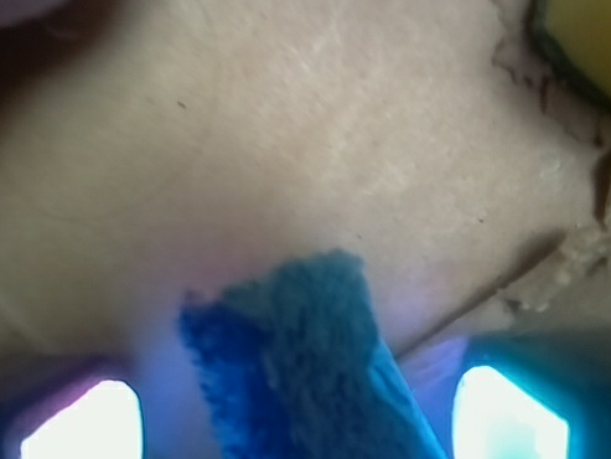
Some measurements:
dist point <431, 160> to point <87, 282> (mm)	76
point <13, 256> / point <45, 341> distance (mm)	20
point <431, 160> depth estimate (mm)	84
point <87, 282> depth estimate (mm)	84
point <273, 67> camera distance (mm)	82
measured depth of point <596, 237> (mm)	85
